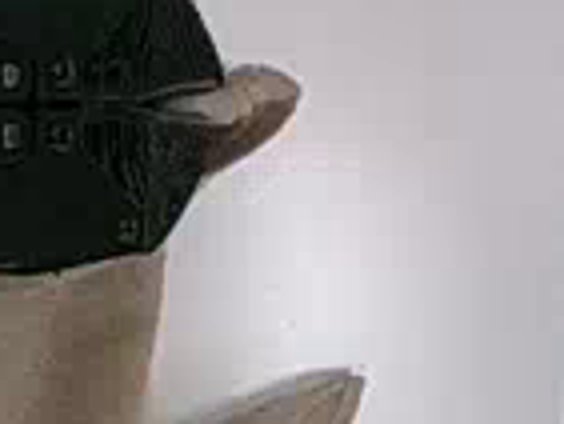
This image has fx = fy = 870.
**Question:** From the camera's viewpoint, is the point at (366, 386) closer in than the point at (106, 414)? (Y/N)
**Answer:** N

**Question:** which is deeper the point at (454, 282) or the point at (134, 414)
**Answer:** the point at (454, 282)

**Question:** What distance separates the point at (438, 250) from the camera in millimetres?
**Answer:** roughly 542 mm

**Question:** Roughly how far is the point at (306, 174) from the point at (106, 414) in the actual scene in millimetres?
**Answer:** roughly 142 mm

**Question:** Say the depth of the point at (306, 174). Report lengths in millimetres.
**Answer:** roughly 460 mm

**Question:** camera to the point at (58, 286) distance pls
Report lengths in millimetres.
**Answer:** roughly 399 mm

